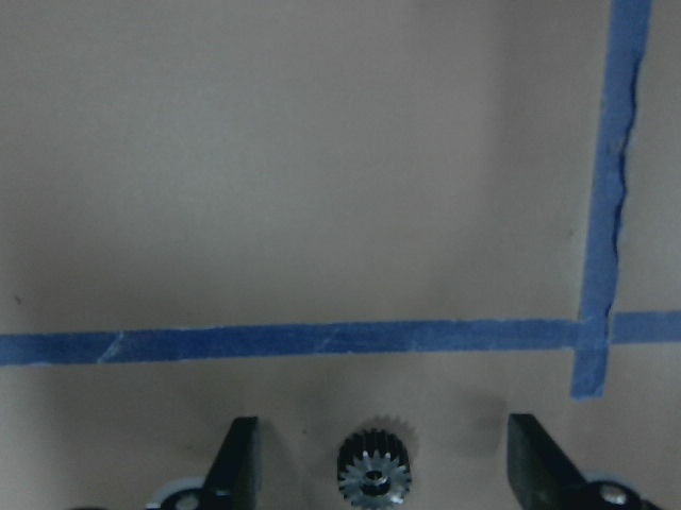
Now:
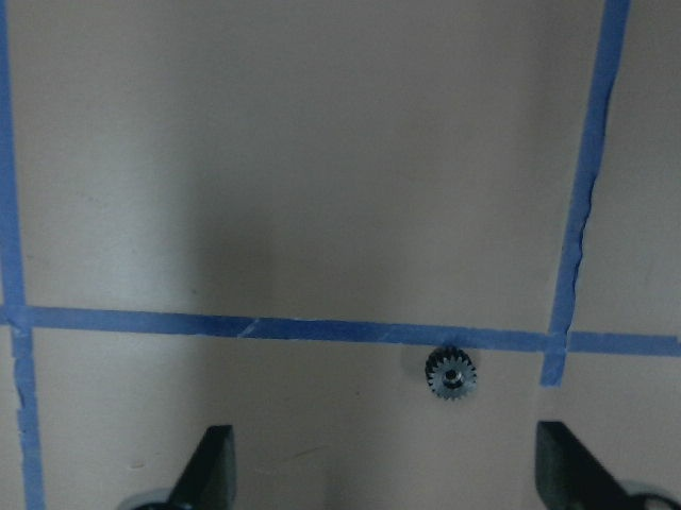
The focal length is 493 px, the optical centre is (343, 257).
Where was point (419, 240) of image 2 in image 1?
[361, 189]
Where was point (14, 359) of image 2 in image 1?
out of view
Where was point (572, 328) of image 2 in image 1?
[617, 308]
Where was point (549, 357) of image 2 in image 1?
[583, 355]
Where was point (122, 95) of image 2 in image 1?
out of view
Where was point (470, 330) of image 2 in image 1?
[456, 325]
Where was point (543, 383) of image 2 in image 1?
[575, 394]
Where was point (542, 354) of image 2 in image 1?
[571, 351]
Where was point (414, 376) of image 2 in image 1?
[376, 400]
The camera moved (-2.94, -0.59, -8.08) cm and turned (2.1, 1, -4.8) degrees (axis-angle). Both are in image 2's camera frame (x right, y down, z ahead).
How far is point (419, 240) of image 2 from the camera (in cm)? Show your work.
Match in image 1: (361, 189)
Lens distortion: small
Without the rotation = (361, 189) rotated by (-2.1, -1, 4.8) degrees = (357, 209)
Parallax in x = 357 - 419 = -62 px
Pixels from centre = 357 - 343 = 14 px
Depth = (focal length * move right - pixels from centre * move ahead) / parallax = (493 * (-2.94) - 14 * (-8.08)) / (-62) = (-1449.42 - (-113.12)) / (-62) = -1336.3 / (-62) = 21.6 cm
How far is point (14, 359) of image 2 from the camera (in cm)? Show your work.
Match in image 1: out of view, so can't triangulate
Depth by eye ≈ 22.6 cm
